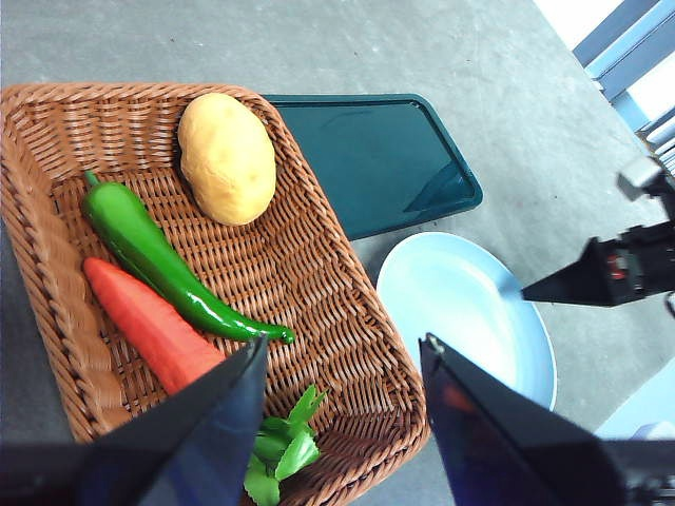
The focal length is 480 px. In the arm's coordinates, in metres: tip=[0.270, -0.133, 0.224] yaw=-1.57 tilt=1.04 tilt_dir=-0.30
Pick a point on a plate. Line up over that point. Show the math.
Plate: at (463, 316)
Where the gripper would land: (181, 494)
Offset right in the image ≈ 0.234 m
Offset up in the image ≈ 0.170 m
Image right, in the arm's axes = (cos(yaw), sin(yaw)) = (cos(-1.57), sin(-1.57)) = (0.001, -1.000)
Image up, in the arm's axes = (-sin(yaw), cos(yaw)) = (1.000, 0.001)
Move = offset right × image right + offset up × image up = 0.234 × (0.001, -1.000) + 0.170 × (1.000, 0.001) = (0.170, -0.234) m
New position = tip + move = (0.270, -0.133) + (0.170, -0.234) = (0.440, -0.367) m
Length of the move = √(0.170² + (-0.234)²) = 0.289 m
Lined up already (within 0.02 m)? 0.289 ≥ 0.02, so no
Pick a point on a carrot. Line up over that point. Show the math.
Carrot: at (147, 320)
Where the gripper would land: (181, 494)
Offset right in the image ≈ -0.044 m
Offset up in the image ≈ 0.082 m
Image right, in the arm's axes = (cos(yaw), sin(yaw)) = (cos(-1.57), sin(-1.57)) = (0.001, -1.000)
Image up, in the arm's axes = (-sin(yaw), cos(yaw)) = (1.000, 0.001)
Move = offset right × image right + offset up × image up = -0.044 × (0.001, -1.000) + 0.082 × (1.000, 0.001) = (0.082, 0.044) m
New position = tip + move = (0.270, -0.133) + (0.082, 0.044) = (0.352, -0.089) m
Length of the move = √(0.082² + 0.044²) = 0.093 m
Lined up already (within 0.02 m)? 0.093 ≥ 0.02, so no
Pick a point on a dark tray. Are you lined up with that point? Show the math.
Dark tray: at (374, 157)
Where the gripper would land: (181, 494)
Offset right in the image ≈ 0.134 m
Offset up in the image ≈ 0.328 m
Image right, in the arm's axes = (cos(yaw), sin(yaw)) = (cos(-1.57), sin(-1.57)) = (0.001, -1.000)
Image up, in the arm's axes = (-sin(yaw), cos(yaw)) = (1.000, 0.001)
Move = offset right × image right + offset up × image up = 0.134 × (0.001, -1.000) + 0.328 × (1.000, 0.001) = (0.328, -0.134) m
New position = tip + move = (0.270, -0.133) + (0.328, -0.134) = (0.598, -0.267) m
Length of the move = √(0.328² + (-0.134)²) = 0.354 m
Lined up (within 0.02 m)? 0.354 ≥ 0.02, so no
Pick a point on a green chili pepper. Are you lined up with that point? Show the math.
Green chili pepper: at (158, 264)
Where the gripper would land: (181, 494)
Offset right in the image ≈ -0.046 m
Offset up in the image ≈ 0.119 m
Image right, in the arm's axes = (cos(yaw), sin(yaw)) = (cos(-1.57), sin(-1.57)) = (0.001, -1.000)
Image up, in the arm's axes = (-sin(yaw), cos(yaw)) = (1.000, 0.001)
Move = offset right × image right + offset up × image up = -0.046 × (0.001, -1.000) + 0.119 × (1.000, 0.001) = (0.119, 0.046) m
New position = tip + move = (0.270, -0.133) + (0.119, 0.046) = (0.389, -0.087) m
Length of the move = √(0.119² + 0.046²) = 0.128 m
Lined up (within 0.02 m)? 0.128 ≥ 0.02, so no
